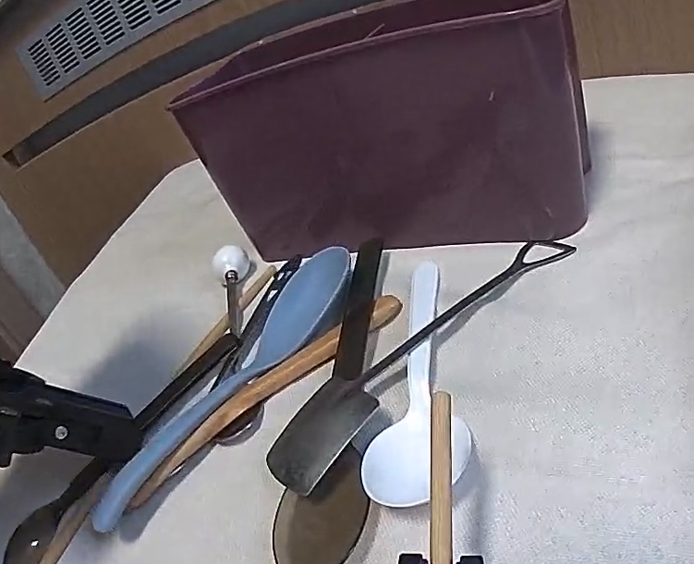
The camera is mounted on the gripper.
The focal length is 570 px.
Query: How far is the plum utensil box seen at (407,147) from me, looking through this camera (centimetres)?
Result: 23.4 centimetres
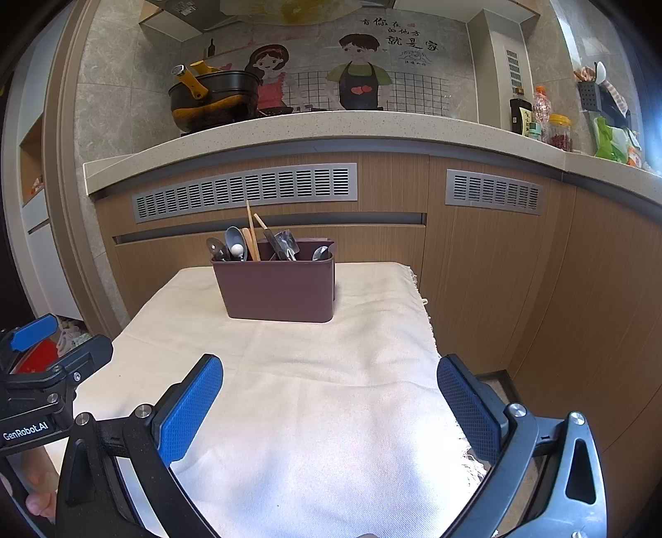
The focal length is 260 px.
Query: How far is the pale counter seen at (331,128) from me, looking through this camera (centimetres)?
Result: 41.9 centimetres
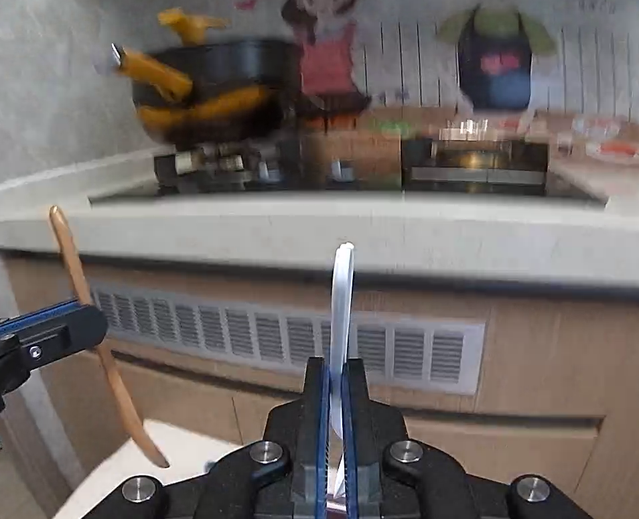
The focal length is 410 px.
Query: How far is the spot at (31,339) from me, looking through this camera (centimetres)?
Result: 13.7 centimetres
